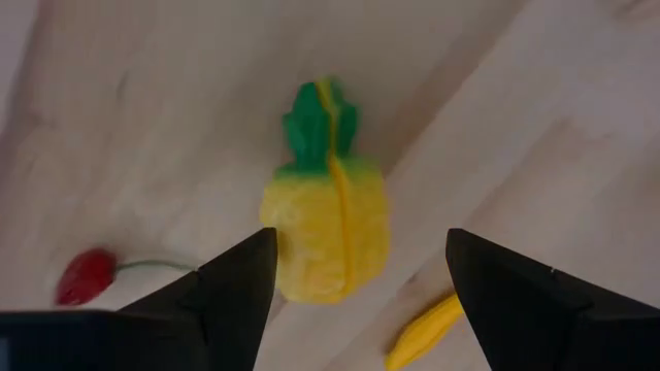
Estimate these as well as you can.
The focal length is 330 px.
Input: If the small red cherry at (86, 277) and the green crown at (308, 132) are sorted by x with reverse=False, which ends up last, the small red cherry at (86, 277) or the green crown at (308, 132)?
A) the green crown B) the small red cherry
Output: A
Input: Which way would a fan aimed from the green crown at (308, 132) at the small red cherry at (86, 277) push the air, right or left as seen by the camera?
A) left B) right
Output: A
